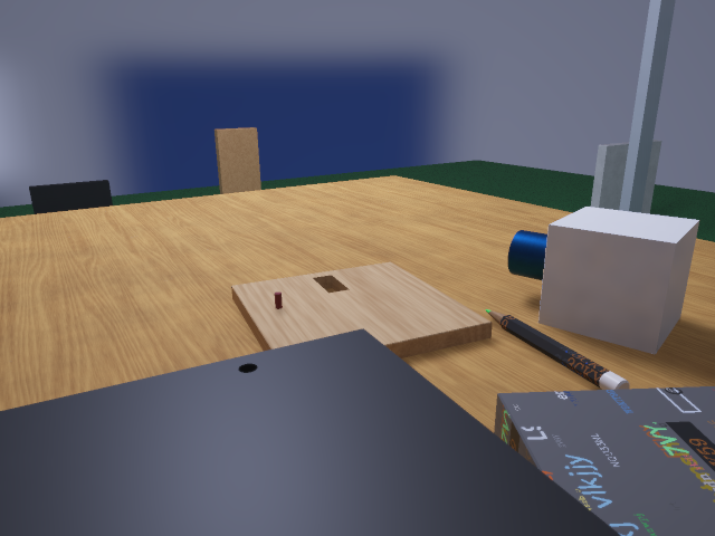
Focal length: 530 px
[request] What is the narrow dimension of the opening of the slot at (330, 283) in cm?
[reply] 1.7 cm
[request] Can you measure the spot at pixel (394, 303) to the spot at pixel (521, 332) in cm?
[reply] 8.9 cm
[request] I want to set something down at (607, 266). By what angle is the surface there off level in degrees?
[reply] 90 degrees
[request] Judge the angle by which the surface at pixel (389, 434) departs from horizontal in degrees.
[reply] 0 degrees
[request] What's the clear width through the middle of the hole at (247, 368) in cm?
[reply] 0.7 cm
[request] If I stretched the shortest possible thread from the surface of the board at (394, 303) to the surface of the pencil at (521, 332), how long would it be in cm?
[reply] 1.2 cm
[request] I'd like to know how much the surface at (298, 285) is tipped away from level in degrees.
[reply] 0 degrees
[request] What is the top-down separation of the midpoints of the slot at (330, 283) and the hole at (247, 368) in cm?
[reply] 21.1 cm
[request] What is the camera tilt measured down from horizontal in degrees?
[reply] 18 degrees
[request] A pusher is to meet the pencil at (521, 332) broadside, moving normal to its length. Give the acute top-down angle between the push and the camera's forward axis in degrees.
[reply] 67 degrees
